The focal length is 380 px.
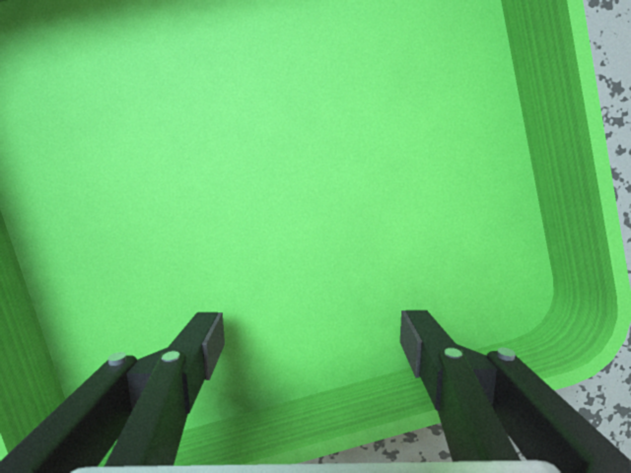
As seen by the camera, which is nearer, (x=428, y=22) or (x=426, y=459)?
(x=428, y=22)

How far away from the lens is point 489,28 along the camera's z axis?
0.498ft

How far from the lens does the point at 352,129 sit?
15.2 centimetres

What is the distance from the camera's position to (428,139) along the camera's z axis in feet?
0.506

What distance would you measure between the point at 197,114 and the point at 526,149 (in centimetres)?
13.2

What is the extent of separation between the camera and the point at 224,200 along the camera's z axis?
0.151 m

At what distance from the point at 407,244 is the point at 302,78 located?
0.256ft

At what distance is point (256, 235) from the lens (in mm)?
153

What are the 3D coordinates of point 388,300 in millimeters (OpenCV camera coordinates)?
(30, 26, 159)

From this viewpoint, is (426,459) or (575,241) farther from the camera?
(426,459)

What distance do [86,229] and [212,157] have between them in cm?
5.6

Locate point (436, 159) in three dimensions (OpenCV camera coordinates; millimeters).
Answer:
(49, -31, 155)

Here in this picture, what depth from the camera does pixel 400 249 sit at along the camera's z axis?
158 millimetres

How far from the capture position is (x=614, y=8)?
0.517ft

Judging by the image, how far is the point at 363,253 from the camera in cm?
15.7

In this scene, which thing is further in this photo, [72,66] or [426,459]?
[426,459]

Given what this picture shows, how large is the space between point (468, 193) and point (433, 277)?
0.037 m
